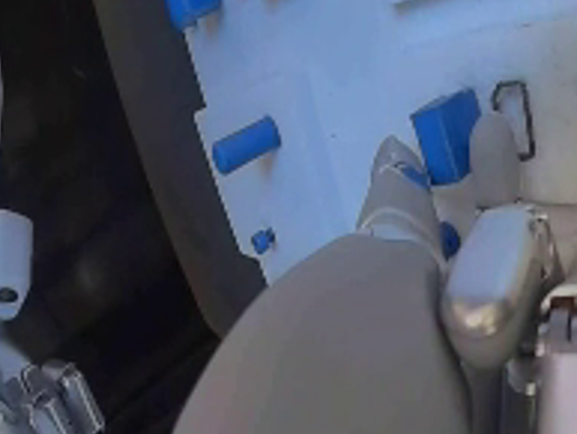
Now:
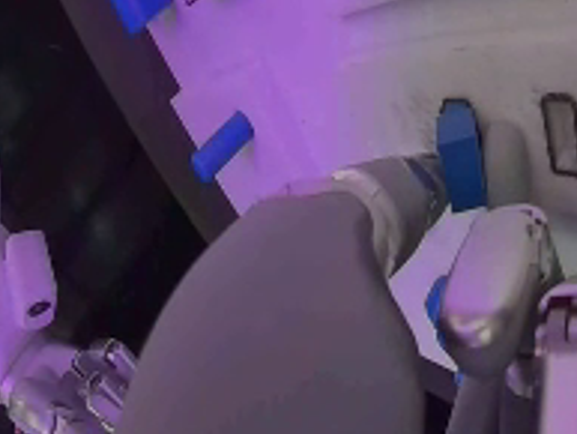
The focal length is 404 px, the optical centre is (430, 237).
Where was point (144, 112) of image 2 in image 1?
[159, 140]
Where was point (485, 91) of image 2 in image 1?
[543, 69]
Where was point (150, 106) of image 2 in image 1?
[167, 133]
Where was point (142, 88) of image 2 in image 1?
[162, 112]
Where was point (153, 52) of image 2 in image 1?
[186, 64]
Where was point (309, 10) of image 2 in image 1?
[364, 4]
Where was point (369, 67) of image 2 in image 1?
[420, 55]
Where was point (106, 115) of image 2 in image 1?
[114, 157]
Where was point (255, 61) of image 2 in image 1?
[293, 67]
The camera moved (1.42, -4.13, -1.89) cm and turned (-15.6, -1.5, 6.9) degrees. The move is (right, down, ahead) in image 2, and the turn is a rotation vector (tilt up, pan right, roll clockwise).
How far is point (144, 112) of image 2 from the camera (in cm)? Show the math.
Match in image 1: (159, 140)
Lens distortion: too large to triangulate
Depth by eye ≈ 40.6 cm
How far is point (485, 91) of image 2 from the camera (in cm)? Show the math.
Match in image 1: (543, 69)
Lens distortion: too large to triangulate
Depth by eye ≈ 12.4 cm
